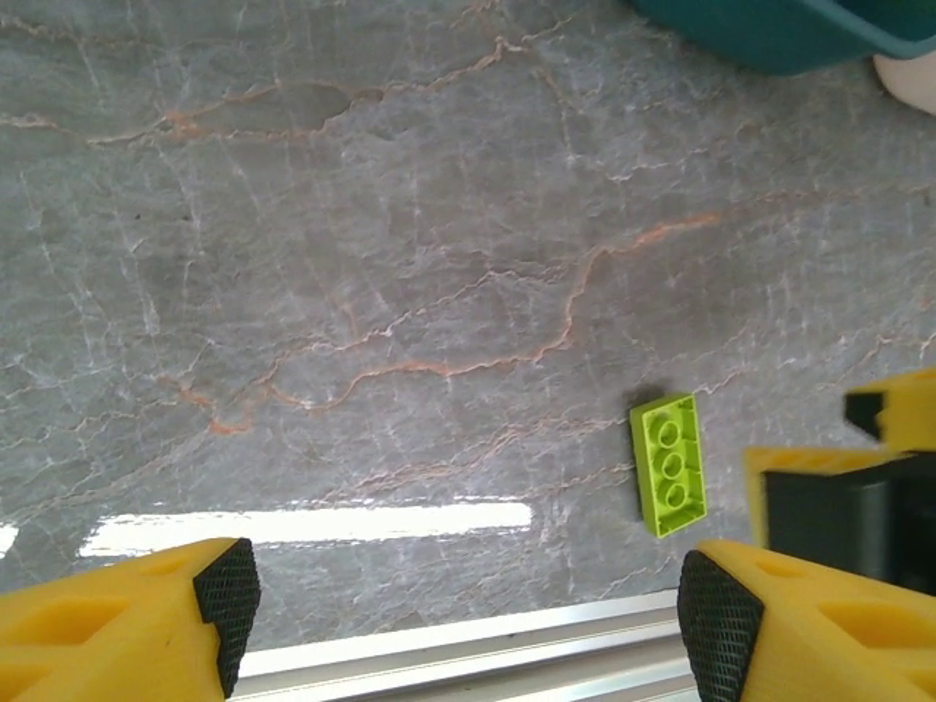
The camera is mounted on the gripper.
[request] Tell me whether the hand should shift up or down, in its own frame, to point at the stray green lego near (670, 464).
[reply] down
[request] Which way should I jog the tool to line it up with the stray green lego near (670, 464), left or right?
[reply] right
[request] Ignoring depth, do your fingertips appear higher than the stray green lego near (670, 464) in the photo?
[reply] no
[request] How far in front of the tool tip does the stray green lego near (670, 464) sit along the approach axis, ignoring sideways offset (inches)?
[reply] 6.3 in
